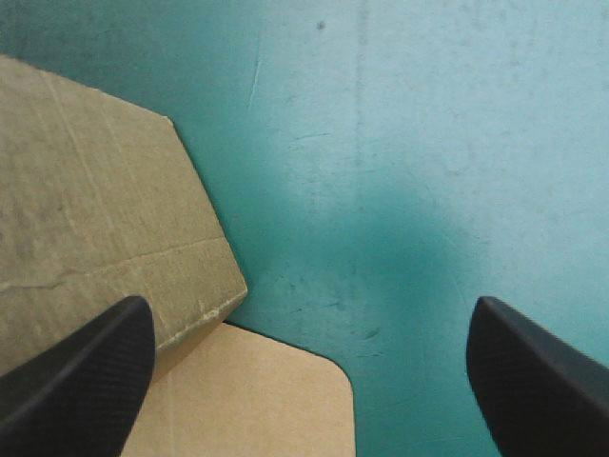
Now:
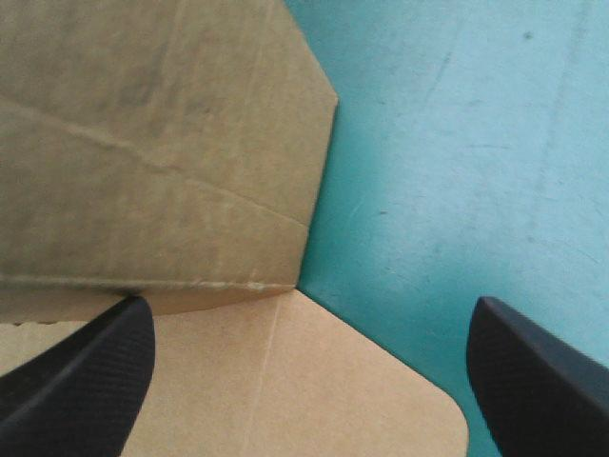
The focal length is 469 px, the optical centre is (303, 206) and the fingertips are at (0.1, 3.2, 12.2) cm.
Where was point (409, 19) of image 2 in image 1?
[212, 28]
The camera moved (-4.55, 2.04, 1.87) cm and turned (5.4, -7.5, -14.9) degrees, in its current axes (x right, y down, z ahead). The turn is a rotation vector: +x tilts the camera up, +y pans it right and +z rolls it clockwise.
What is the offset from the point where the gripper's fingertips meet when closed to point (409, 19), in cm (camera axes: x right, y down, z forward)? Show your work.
In image 1: (212, 28)
Lens distortion: small
With the camera's turn undone = (212, 28) rotated by (-5.4, 7.5, 14.9) degrees = (317, 69)
Parallax in x = 317 − 409 = -92 px
Pixels from centre = 317 − 303 = 14 px
Depth = (focal length × move right − pixels from centre × move ahead) ÷ parallax = (469 × (-4.55) − 14 × 1.87) ÷ (-92) = (-2133.95 − 26.18) ÷ (-92) = -2160.13 ÷ (-92) = 23.5 cm
Right of the camera = (x − centre x) × depth ÷ focal length = (409 − 303) × 23.5 ÷ 469 = 5.3 cm
Down from the camera = (y − centre y) × depth ÷ focal length = (19 − 206) × 23.5 ÷ 469 = -9.4 cm
Offset = (right, down, depth) − fingertips = (5.3, -9.4, 23.5) − (0.1, 3.2, 12.2) = (5.2, -12.6, 11.3) cm
Between the fingers? no
